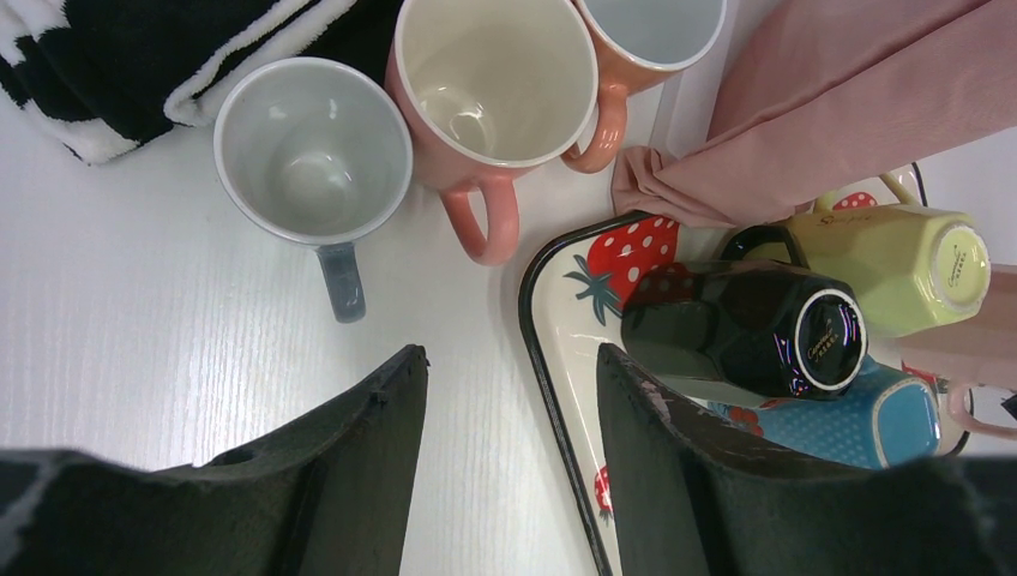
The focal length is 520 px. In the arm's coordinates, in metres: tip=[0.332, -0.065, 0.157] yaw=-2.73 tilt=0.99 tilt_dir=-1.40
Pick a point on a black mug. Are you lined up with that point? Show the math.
Black mug: pixel (742, 330)
Spot straight below the gripper: (425, 339)
Offset right in the image ≈ 0.132 m
Offset up in the image ≈ 0.005 m
Image right, in the arm's axes = (cos(yaw), sin(yaw)) = (cos(-2.73), sin(-2.73)) = (-0.916, -0.400)
Image up, in the arm's axes = (-sin(yaw), cos(yaw)) = (0.400, -0.916)
Move = offset right * image right + offset up * image up = 0.132 * (-0.916, -0.400) + 0.005 * (0.400, -0.916) = (-0.119, -0.057) m
Target = tip + move = (0.332, -0.065) + (-0.119, -0.057) = (0.213, -0.122) m
Distance to move = sqrt((-0.119)^2 + (-0.057)^2) = 0.132 m
Lined up (within 0.02 m)? 0.132 >= 0.02, so no
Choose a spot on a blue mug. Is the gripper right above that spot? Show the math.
Blue mug: pixel (870, 431)
Spot straight below the gripper: (425, 339)
Offset right in the image ≈ 0.206 m
Offset up in the image ≈ -0.047 m
Image right, in the arm's axes = (cos(yaw), sin(yaw)) = (cos(-2.73), sin(-2.73)) = (-0.916, -0.400)
Image up, in the arm's axes = (-sin(yaw), cos(yaw)) = (0.400, -0.916)
Move = offset right * image right + offset up * image up = 0.206 * (-0.916, -0.400) + (-0.047) * (0.400, -0.916) = (-0.207, -0.039) m
Target = tip + move = (0.332, -0.065) + (-0.207, -0.039) = (0.125, -0.104) m
Distance to move = sqrt((-0.207)^2 + (-0.039)^2) = 0.211 m
Lined up (within 0.02 m)? 0.211 >= 0.02, so no
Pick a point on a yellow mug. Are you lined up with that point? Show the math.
Yellow mug: pixel (902, 249)
Spot straight below the gripper: (425, 339)
Offset right in the image ≈ 0.230 m
Offset up in the image ≈ 0.046 m
Image right, in the arm's axes = (cos(yaw), sin(yaw)) = (cos(-2.73), sin(-2.73)) = (-0.916, -0.400)
Image up, in the arm's axes = (-sin(yaw), cos(yaw)) = (0.400, -0.916)
Move = offset right * image right + offset up * image up = 0.230 * (-0.916, -0.400) + 0.046 * (0.400, -0.916) = (-0.192, -0.134) m
Target = tip + move = (0.332, -0.065) + (-0.192, -0.134) = (0.140, -0.199) m
Distance to move = sqrt((-0.192)^2 + (-0.134)^2) = 0.234 m
Lined up (within 0.02 m)? 0.234 >= 0.02, so no
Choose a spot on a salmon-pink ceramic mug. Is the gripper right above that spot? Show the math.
Salmon-pink ceramic mug: pixel (492, 63)
Spot straight below the gripper: (425, 339)
Offset right in the image ≈ 0.024 m
Offset up in the image ≈ 0.137 m
Image right, in the arm's axes = (cos(yaw), sin(yaw)) = (cos(-2.73), sin(-2.73)) = (-0.916, -0.400)
Image up, in the arm's axes = (-sin(yaw), cos(yaw)) = (0.400, -0.916)
Move = offset right * image right + offset up * image up = 0.024 * (-0.916, -0.400) + 0.137 * (0.400, -0.916) = (0.033, -0.135) m
Target = tip + move = (0.332, -0.065) + (0.033, -0.135) = (0.365, -0.200) m
Distance to move = sqrt(0.033^2 + (-0.135)^2) = 0.139 m
Lined up (within 0.02 m)? 0.139 >= 0.02, so no
